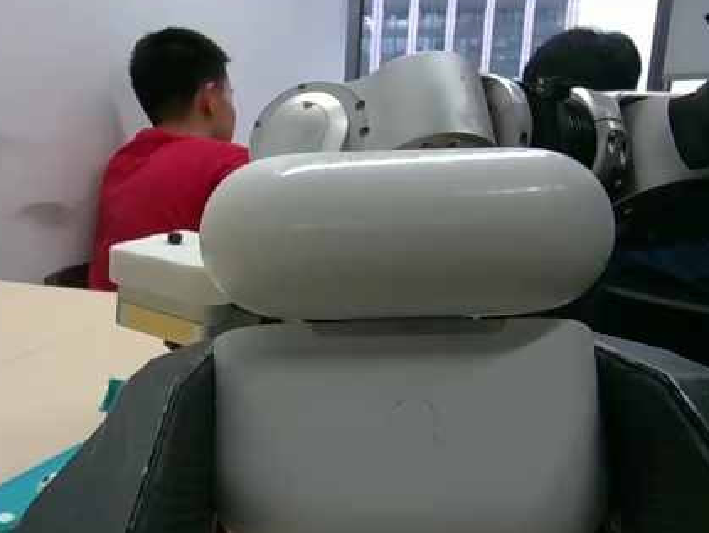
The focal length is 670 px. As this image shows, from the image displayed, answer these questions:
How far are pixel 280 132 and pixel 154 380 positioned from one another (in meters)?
0.23

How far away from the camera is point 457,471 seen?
3.12 inches

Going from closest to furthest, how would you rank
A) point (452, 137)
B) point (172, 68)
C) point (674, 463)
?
point (674, 463), point (452, 137), point (172, 68)

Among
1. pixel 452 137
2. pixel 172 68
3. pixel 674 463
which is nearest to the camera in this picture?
pixel 674 463

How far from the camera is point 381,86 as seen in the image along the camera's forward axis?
30.2 centimetres

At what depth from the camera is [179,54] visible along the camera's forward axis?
1212 millimetres

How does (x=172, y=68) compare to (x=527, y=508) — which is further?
(x=172, y=68)

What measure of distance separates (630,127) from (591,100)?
0.104ft

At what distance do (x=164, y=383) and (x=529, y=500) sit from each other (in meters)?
0.05

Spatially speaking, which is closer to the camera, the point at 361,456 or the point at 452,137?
the point at 361,456

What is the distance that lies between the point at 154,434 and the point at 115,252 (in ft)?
0.58

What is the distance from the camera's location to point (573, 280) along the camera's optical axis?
0.268ft

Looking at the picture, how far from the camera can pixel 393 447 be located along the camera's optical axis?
3.18 inches

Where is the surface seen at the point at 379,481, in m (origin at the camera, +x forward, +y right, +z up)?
(0.079, 0.003, -0.026)

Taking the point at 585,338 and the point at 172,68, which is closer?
the point at 585,338

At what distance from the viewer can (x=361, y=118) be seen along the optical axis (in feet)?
1.00

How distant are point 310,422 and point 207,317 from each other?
14.7cm

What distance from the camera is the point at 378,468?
8.0 centimetres

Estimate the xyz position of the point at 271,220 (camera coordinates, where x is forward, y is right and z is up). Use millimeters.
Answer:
(78, -10, 5)

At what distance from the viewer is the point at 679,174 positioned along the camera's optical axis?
34.5 cm

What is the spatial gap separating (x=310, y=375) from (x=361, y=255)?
1.8cm

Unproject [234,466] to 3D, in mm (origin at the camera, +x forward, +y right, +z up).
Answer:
(82, -15, -25)

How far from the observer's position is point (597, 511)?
0.08 metres
